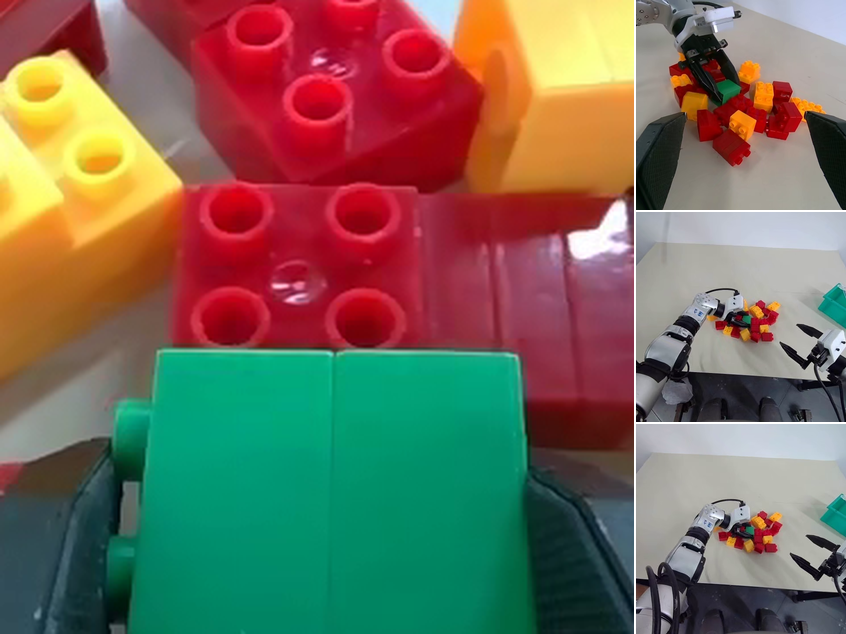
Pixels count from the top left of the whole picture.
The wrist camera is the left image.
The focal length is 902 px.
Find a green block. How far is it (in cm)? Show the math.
Position in the image: (319, 498)
Opposite edges: (141, 505), (522, 508)
Size in the image = √((522 - 141)² + (508 - 505)²) = 381 px
True size ≈ 3.9 cm
Distance = focal length × true size / size in the image = 902 × 3.9 / 381 = 9.2 cm
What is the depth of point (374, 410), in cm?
9.6
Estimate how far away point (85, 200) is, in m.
0.119
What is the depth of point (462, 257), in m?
0.116
